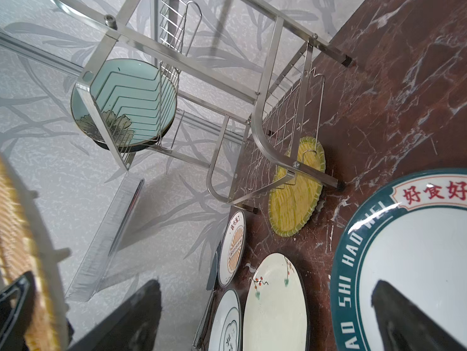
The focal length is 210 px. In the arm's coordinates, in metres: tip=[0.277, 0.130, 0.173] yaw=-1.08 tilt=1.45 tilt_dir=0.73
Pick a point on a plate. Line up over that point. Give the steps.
Plate: at (465, 236)
Going straight down, the gripper lands at: (465, 332)
Offset right in the image ≈ 0.035 m
Offset up in the image ≈ 0.048 m
Image right, in the arm's axes = (cos(yaw), sin(yaw)) = (cos(-1.08), sin(-1.08)) = (0.471, -0.882)
Image up, in the arm's axes = (-sin(yaw), cos(yaw)) = (0.882, 0.471)
Move = offset right · image right + offset up · image up = 0.035 · (0.471, -0.882) + 0.048 · (0.882, 0.471) = (0.059, -0.008) m
Target = tip + move = (0.277, 0.130) + (0.059, -0.008) = (0.336, 0.122) m
Distance to move = √(0.059² + (-0.008)²) = 0.060 m
Lined up before the move (within 0.02 m)? 0.060 ≥ 0.02, so no
